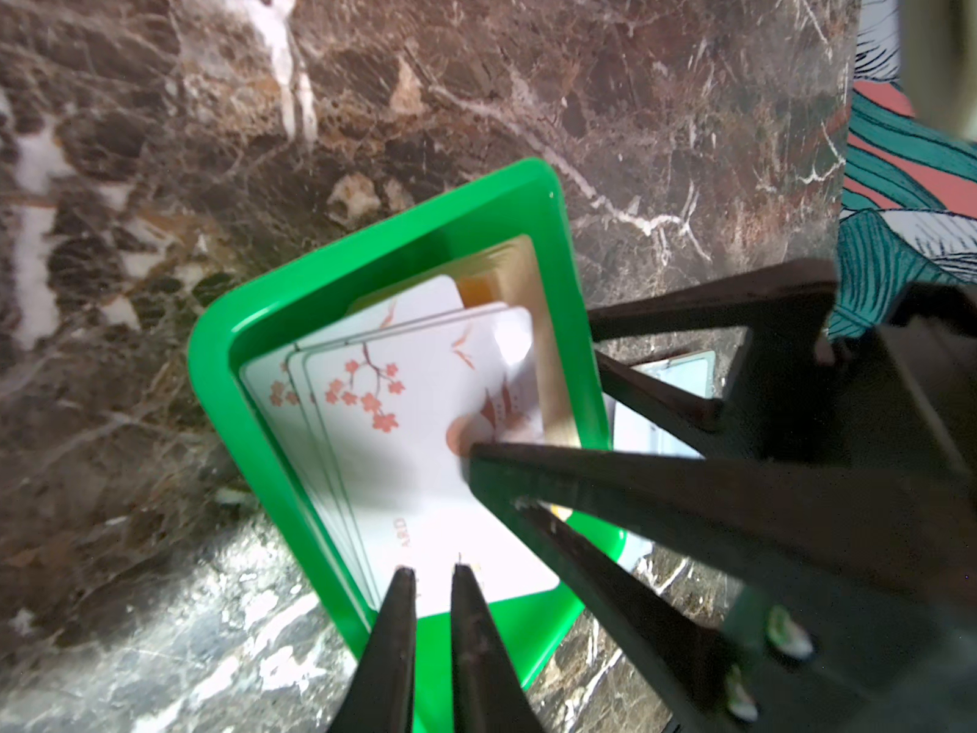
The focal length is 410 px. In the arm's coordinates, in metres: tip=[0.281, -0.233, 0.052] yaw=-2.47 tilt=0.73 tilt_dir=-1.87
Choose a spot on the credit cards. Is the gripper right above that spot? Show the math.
Credit cards: pixel (412, 444)
Spot straight below the gripper: (383, 553)
Gap right in the image ~ 0.004 m
Gap up in the image ~ 0.029 m
Image right, in the arm's axes = (cos(yaw), sin(yaw)) = (cos(-2.47), sin(-2.47)) = (-0.783, -0.622)
Image up, in the arm's axes = (-sin(yaw), cos(yaw)) = (0.622, -0.783)
Move = gap right * image right + gap up * image up = 0.004 * (-0.783, -0.622) + 0.029 * (0.622, -0.783) = (0.015, -0.025) m
Goal = tip + move = (0.281, -0.233) + (0.015, -0.025) = (0.296, -0.258) m
Length of the move = sqrt(0.015**2 + (-0.025)**2) = 0.029 m
Lined up (within 0.02 m)? 0.029 >= 0.02, so no
